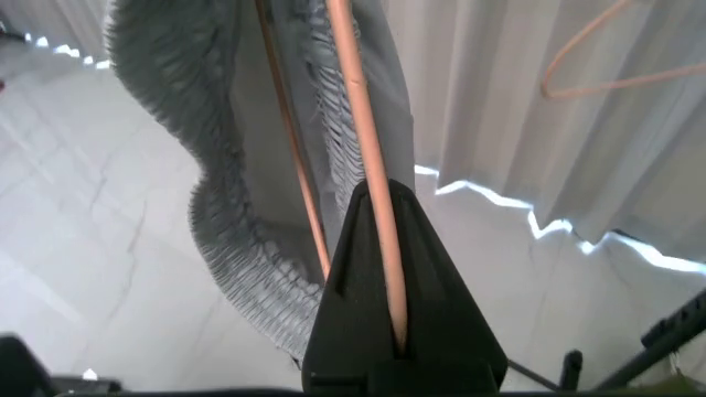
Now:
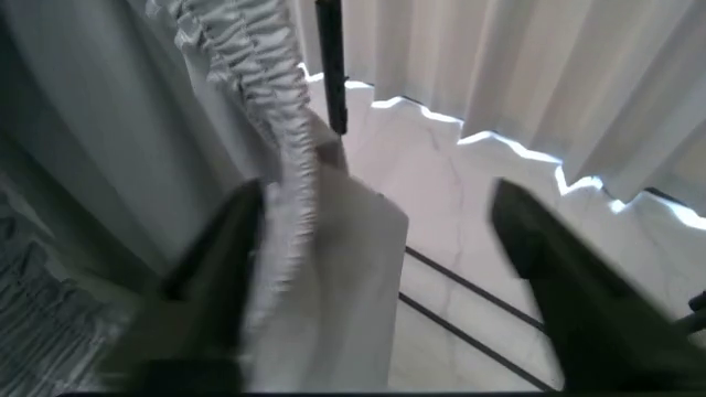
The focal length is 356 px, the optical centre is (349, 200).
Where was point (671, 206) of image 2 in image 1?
[635, 246]
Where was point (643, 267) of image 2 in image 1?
[616, 306]
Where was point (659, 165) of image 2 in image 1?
[618, 209]
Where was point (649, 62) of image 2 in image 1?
[594, 119]
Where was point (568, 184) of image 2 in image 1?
[541, 228]
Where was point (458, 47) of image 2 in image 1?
[429, 107]
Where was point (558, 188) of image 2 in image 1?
[532, 232]
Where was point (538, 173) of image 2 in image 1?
[512, 219]
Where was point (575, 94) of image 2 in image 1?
[536, 146]
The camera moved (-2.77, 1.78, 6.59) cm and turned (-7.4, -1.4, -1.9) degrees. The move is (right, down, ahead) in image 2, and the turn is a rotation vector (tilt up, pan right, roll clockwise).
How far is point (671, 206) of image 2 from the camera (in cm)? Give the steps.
In image 1: (635, 246)
Lens distortion: too large to triangulate
Depth ≈ 119.3 cm
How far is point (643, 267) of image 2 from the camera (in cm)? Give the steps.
In image 1: (616, 306)
Lens distortion: too large to triangulate
Depth ≈ 108.4 cm
